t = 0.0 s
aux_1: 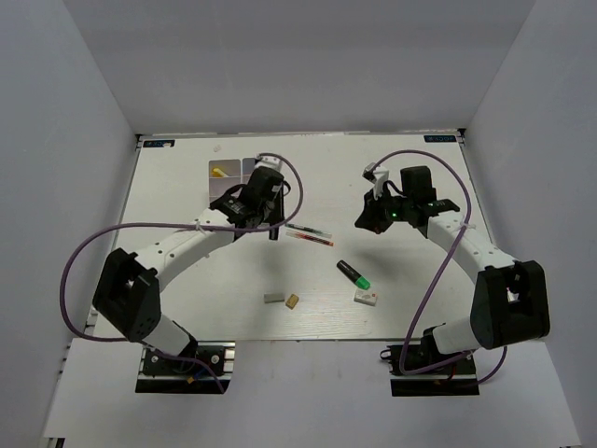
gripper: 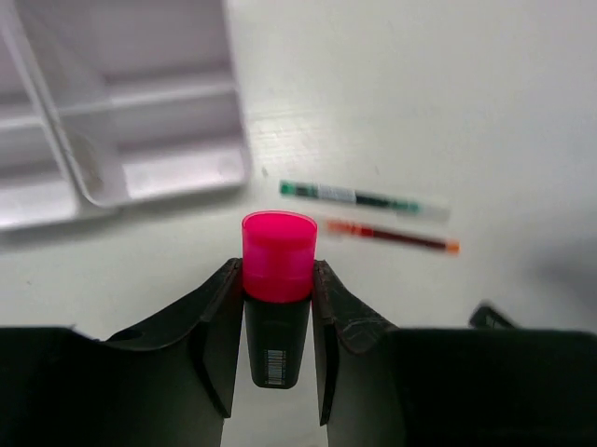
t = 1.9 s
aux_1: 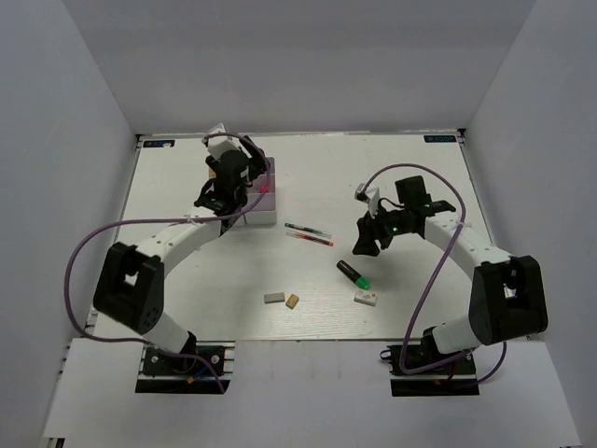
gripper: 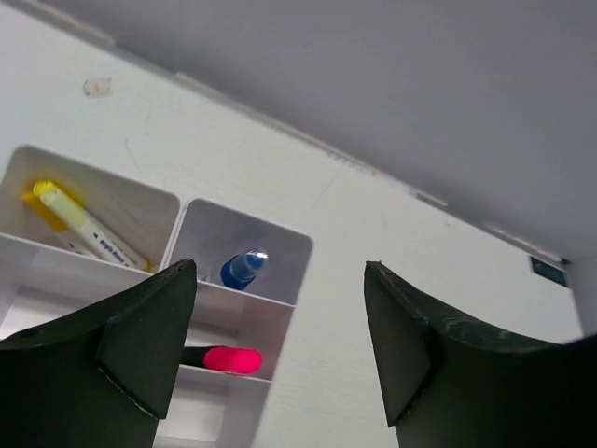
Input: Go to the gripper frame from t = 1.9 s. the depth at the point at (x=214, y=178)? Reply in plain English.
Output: Along the camera's viewing axis, the point at (x=214, y=178) is 40.7 centimeters out.
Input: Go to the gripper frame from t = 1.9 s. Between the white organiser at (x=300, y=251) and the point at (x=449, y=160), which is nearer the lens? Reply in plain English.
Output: Between the white organiser at (x=300, y=251) and the point at (x=449, y=160), the nearer to the camera turns out to be the white organiser at (x=300, y=251).
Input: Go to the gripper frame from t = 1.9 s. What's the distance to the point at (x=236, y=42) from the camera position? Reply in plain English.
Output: The distance between the lens and the point at (x=236, y=42) is 41.9 centimeters.
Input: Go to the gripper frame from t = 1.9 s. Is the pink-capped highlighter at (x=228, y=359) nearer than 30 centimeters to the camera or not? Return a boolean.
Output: True
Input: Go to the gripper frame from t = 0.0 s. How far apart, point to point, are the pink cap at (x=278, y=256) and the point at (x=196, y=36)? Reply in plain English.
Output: From the pink cap at (x=278, y=256) to the point at (x=196, y=36) it is 22.2 centimeters.
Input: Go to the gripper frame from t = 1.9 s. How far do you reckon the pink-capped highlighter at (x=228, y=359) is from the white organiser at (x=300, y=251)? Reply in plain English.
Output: The distance from the pink-capped highlighter at (x=228, y=359) to the white organiser at (x=300, y=251) is 9.0 centimeters.
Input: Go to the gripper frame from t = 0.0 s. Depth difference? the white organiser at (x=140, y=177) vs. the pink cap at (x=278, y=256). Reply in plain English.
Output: Relative to the camera, the white organiser at (x=140, y=177) is deeper than the pink cap at (x=278, y=256) by 14.9 centimeters.
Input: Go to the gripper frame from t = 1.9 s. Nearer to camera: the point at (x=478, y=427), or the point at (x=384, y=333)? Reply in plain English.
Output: Between the point at (x=384, y=333) and the point at (x=478, y=427), the nearer to the camera turns out to be the point at (x=478, y=427).
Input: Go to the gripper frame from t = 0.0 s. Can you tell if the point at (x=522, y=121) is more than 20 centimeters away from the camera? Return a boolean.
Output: True
